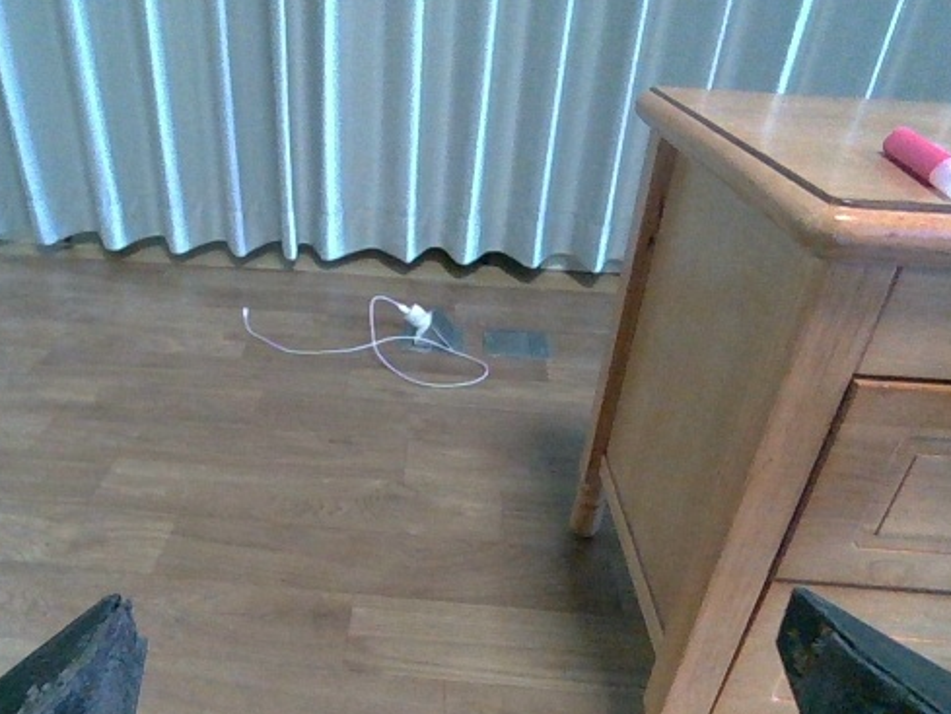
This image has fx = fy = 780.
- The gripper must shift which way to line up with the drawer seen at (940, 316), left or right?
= right
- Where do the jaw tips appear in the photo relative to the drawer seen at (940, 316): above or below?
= below
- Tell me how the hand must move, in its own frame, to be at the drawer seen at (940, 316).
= 29.3 cm right / 6.3 cm down / 31.8 cm forward
